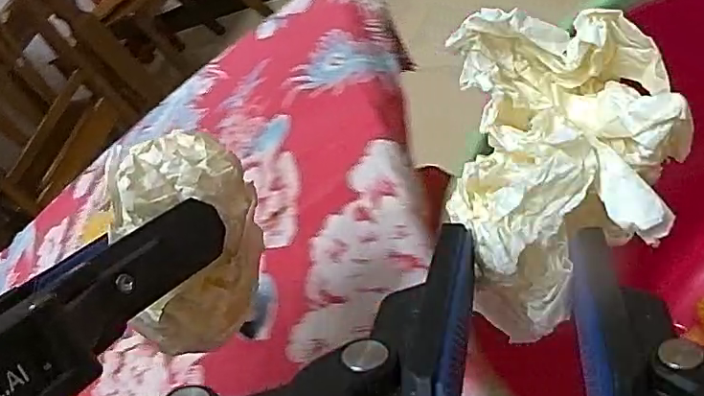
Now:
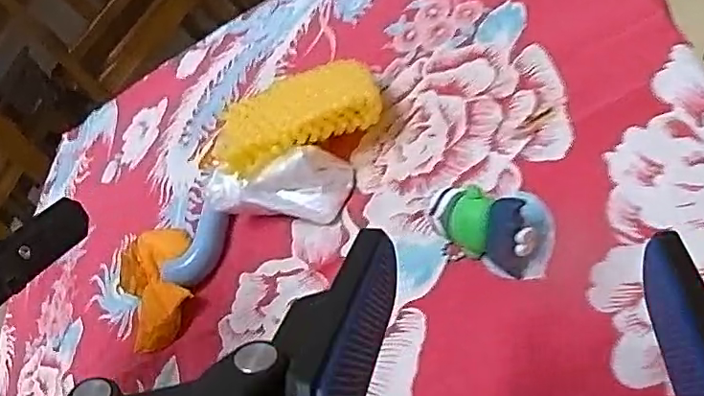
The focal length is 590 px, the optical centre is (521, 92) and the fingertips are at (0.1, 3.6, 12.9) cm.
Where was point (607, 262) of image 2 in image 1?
[301, 324]
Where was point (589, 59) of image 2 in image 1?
[319, 160]
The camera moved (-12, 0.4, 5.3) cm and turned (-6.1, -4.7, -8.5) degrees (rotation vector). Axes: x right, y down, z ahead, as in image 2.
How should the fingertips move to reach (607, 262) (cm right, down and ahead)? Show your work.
Same point in image 1: (301, 324)
Lens distortion: too large to triangulate
Depth ≈ 20.0 cm
Right of the camera ≈ 3.0 cm
Down from the camera ≈ 6.0 cm
From the fingertips = (right, down, depth) - fingertips = (3.0, 6.0, 20.0) - (0.1, 3.6, 12.9) = (2.9, 2.4, 7.1) cm
Between the fingers? no
